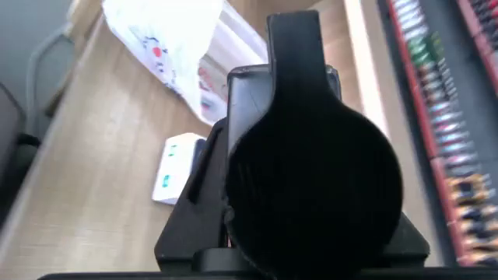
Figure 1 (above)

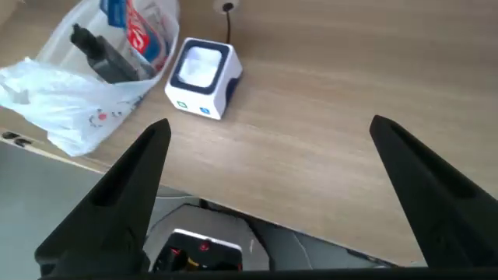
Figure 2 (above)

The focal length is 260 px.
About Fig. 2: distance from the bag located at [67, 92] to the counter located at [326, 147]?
16.3 inches.
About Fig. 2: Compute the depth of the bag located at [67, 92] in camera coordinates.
15.5 inches.
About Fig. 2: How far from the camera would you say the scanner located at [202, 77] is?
16.2 inches.
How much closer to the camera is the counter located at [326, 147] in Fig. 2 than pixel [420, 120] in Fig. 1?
4.8 inches.
